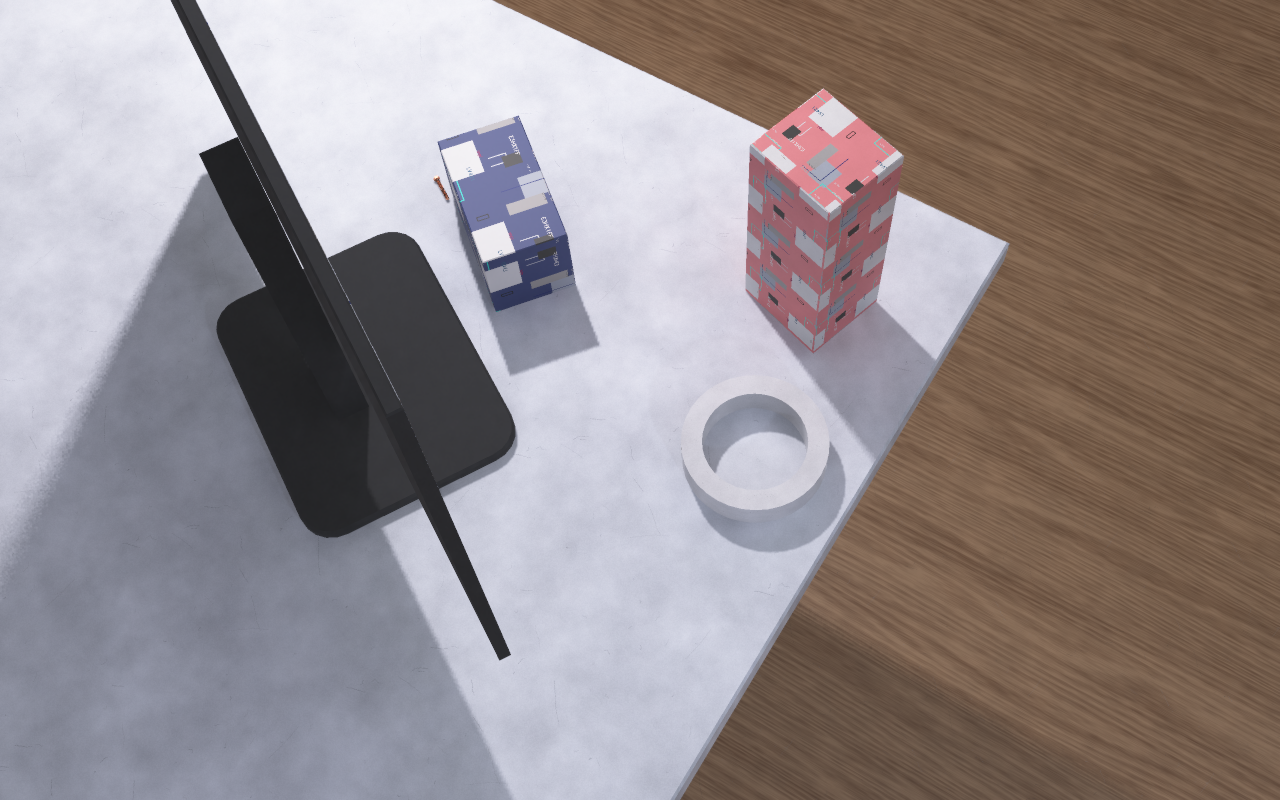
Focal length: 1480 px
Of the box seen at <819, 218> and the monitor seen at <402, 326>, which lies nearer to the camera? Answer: That would be the box.
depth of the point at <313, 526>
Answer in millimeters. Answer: The point at <313, 526> sits about 1065 millimetres away.
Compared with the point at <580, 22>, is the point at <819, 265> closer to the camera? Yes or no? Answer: yes
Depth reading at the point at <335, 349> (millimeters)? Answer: Roughly 1021 millimetres from the viewpoint.
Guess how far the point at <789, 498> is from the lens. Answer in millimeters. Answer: 1042 millimetres.
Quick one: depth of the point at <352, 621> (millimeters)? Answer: Somewhere near 1043 millimetres.
